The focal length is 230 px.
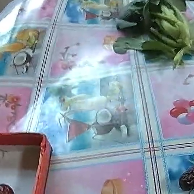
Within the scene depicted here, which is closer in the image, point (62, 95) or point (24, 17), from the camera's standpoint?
point (62, 95)

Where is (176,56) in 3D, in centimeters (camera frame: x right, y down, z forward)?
(11.3, -6.3, 31.9)

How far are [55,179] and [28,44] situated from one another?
26.5 cm

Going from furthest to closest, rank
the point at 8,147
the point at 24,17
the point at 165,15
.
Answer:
1. the point at 24,17
2. the point at 165,15
3. the point at 8,147

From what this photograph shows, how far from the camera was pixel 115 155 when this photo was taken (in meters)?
0.225

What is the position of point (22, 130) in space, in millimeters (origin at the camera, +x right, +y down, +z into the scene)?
(-99, 41, 289)

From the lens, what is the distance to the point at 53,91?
0.335 metres

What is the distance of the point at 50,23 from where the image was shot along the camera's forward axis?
43.6cm

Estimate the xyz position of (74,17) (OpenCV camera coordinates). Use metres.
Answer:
(-0.050, -0.166, 0.457)

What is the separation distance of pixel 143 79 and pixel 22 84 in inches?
7.13

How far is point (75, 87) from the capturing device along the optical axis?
0.329 meters

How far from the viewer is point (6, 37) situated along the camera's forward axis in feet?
1.341

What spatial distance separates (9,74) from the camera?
35.4 centimetres

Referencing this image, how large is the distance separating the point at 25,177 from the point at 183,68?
250mm

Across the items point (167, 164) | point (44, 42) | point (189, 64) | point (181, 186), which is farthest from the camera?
point (44, 42)

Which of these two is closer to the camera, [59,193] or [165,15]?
[59,193]

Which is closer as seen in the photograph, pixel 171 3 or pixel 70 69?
pixel 70 69

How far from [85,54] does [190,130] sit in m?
0.228

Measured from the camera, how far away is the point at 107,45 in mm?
400

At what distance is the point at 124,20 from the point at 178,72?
188mm

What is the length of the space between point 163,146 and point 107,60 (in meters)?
0.190

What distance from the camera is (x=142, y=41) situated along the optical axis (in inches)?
15.17

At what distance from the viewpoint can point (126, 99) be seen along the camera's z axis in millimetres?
283
